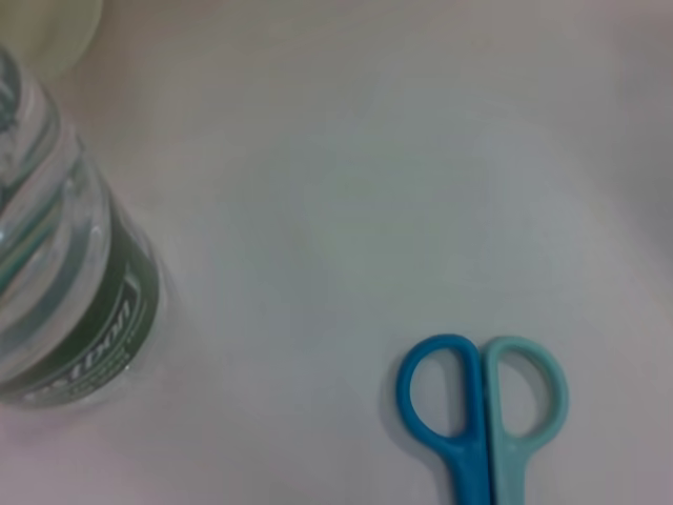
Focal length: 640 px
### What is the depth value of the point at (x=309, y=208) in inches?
8.5 inches

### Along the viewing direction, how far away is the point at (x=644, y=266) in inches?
8.7 inches

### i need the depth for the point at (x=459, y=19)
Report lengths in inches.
9.4 inches

